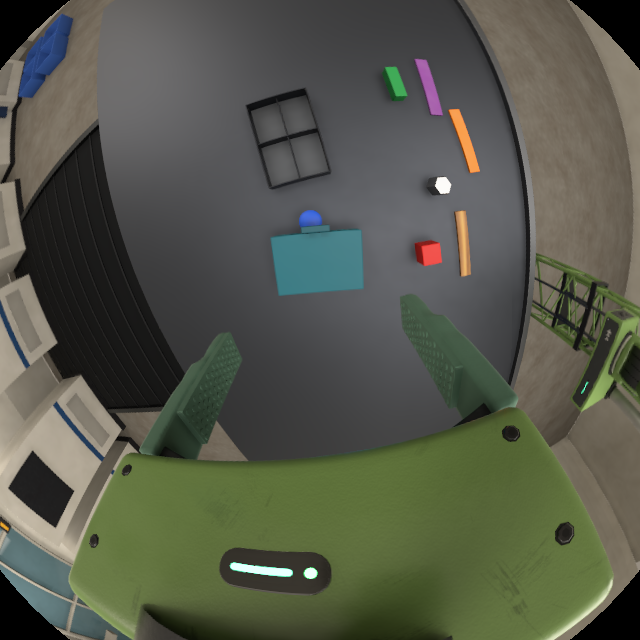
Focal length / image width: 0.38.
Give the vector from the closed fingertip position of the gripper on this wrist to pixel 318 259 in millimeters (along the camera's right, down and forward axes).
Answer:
(-1, -137, 374)

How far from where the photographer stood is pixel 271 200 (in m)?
0.52

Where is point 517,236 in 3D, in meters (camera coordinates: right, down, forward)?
(0.592, -0.250, 0.536)

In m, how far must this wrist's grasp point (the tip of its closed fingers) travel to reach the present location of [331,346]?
0.55

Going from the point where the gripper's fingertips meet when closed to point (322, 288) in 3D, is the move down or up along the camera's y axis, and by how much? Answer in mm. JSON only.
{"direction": "up", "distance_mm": 77}

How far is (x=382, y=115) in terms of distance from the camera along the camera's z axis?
42.2 cm

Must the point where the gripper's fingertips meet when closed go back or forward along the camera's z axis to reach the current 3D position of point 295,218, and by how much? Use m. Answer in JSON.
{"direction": "forward", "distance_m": 0.393}

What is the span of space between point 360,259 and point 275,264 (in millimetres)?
187

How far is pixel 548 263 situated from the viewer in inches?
30.72

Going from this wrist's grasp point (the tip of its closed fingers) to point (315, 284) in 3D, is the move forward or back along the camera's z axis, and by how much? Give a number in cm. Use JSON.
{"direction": "forward", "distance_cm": 39.9}

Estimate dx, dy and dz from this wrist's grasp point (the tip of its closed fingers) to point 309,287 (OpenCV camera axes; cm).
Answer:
(-2.1, -8.0, 40.2)

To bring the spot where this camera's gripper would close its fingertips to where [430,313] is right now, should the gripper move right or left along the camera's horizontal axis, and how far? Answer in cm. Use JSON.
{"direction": "right", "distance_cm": 5.6}

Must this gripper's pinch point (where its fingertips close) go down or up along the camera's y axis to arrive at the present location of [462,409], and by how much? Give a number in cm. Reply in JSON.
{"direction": "down", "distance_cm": 2.7}

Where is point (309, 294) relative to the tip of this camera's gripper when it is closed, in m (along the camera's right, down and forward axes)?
(-0.024, -0.072, 0.478)

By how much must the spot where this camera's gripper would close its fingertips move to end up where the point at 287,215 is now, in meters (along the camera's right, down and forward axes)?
(-0.074, -0.252, 0.390)

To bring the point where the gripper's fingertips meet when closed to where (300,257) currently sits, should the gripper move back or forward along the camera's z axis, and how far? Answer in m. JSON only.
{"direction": "forward", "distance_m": 0.372}

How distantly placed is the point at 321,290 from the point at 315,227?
14.3 centimetres

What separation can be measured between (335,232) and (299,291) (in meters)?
0.15

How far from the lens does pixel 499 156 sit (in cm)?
43.8

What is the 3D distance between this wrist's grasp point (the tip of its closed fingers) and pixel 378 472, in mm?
111
